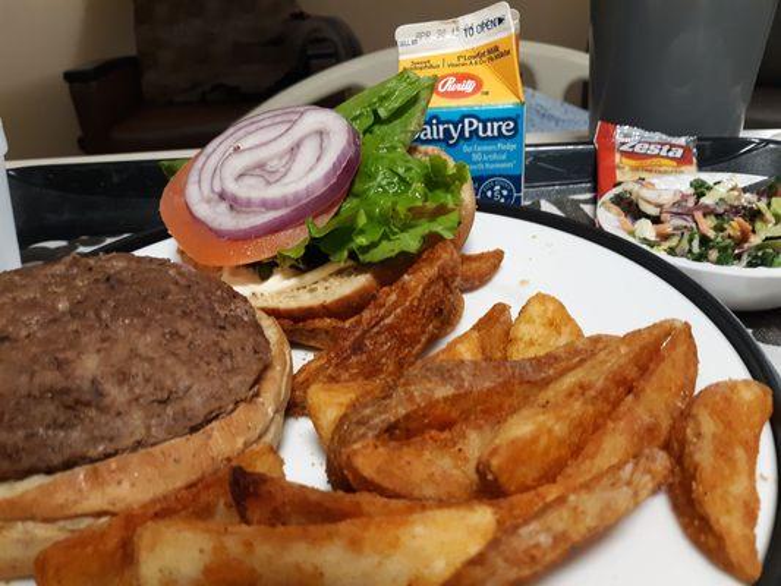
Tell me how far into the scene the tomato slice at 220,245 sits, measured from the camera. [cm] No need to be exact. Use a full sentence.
The camera is separated from the tomato slice at 220,245 by 41 centimeters.
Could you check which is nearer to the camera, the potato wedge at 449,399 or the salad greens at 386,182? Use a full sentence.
Between the salad greens at 386,182 and the potato wedge at 449,399, the nearer to the camera turns out to be the potato wedge.
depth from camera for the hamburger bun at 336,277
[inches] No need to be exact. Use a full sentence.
From where the picture was taken, the hamburger bun at 336,277 is about 16 inches away.
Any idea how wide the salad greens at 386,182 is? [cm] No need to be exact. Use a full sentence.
The salad greens at 386,182 has a width of 8 centimeters.
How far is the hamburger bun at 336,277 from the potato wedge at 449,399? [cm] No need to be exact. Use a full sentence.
As the crow flies, the hamburger bun at 336,277 to the potato wedge at 449,399 is 11 centimeters.
